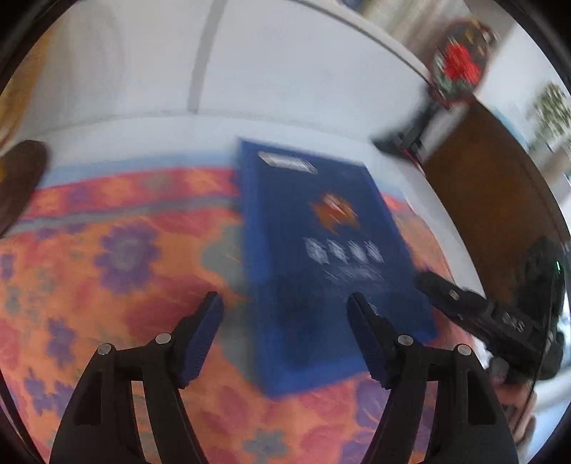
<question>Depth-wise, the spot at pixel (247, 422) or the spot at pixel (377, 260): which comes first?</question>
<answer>The spot at pixel (247, 422).</answer>
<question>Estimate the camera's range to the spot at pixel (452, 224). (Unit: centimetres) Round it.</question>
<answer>About 35 cm.</answer>
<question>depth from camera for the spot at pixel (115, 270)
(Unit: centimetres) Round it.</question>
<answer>About 10 cm.</answer>
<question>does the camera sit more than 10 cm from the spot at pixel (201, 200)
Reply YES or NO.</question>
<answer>YES.</answer>
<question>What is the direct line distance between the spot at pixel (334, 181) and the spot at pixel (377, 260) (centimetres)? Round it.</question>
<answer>About 10 cm.</answer>
